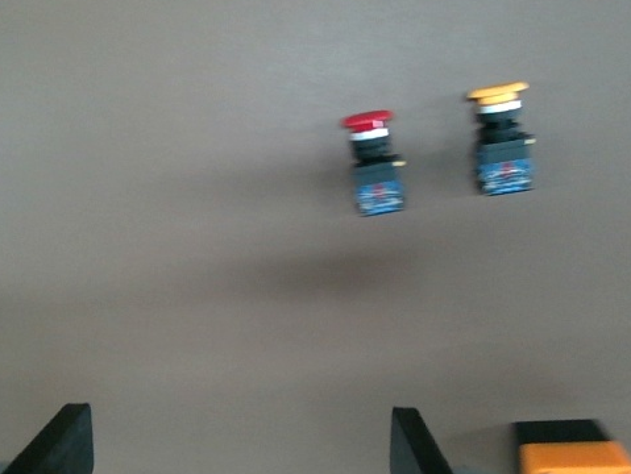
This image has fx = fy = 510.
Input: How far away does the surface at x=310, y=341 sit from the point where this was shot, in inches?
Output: 18.2 in
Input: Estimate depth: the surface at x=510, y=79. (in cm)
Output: 39.7 cm
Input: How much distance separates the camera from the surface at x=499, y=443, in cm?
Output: 47.4 cm
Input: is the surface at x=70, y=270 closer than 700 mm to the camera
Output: Yes
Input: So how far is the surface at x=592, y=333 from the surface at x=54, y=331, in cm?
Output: 48.8 cm
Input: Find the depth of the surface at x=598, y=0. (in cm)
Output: 38.0 cm
